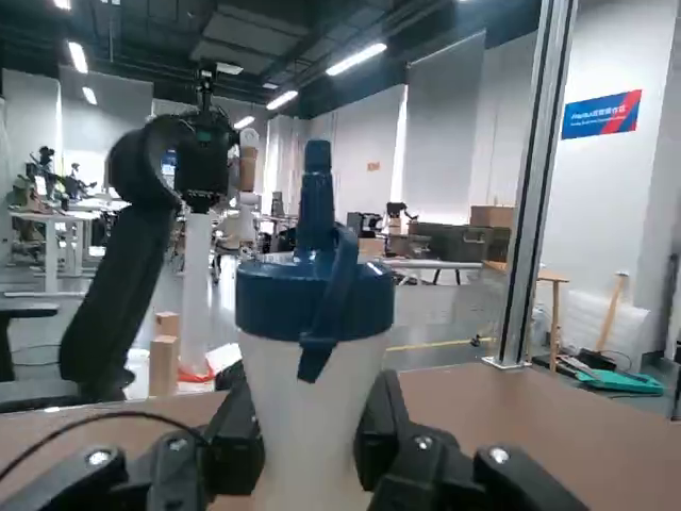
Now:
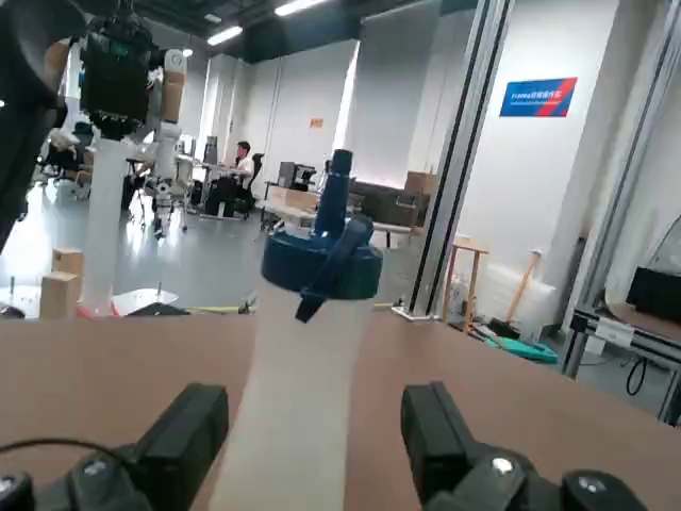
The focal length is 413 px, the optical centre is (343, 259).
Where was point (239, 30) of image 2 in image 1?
[295, 93]
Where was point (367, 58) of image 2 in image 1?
[417, 99]
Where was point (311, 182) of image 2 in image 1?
[377, 229]
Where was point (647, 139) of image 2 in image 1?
out of view
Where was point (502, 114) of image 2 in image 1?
[564, 137]
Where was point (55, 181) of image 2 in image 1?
hidden
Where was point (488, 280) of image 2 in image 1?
[572, 308]
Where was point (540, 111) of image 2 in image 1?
[604, 128]
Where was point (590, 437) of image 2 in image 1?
out of view
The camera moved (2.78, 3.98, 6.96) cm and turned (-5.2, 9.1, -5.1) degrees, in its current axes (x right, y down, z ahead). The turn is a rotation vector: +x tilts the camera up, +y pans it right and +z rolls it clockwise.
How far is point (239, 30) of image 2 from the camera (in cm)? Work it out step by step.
Match in image 1: (295, 93)
Lens distortion: small
Corrected for the turn = (295, 93) rotated by (5.2, -9.1, 5.1) degrees = (241, 35)
Shift in y = 35 − 30 = 5 px, too small to triangulate
Depth ≈ 618.0 cm
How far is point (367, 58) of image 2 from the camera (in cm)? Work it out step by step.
Match in image 1: (417, 99)
Lens distortion: small
Corrected for the turn = (417, 99) rotated by (5.2, -9.1, 5.1) degrees = (368, 62)
Shift in y = 62 − 58 = 4 px, too small to triangulate
Depth ≈ 575.1 cm
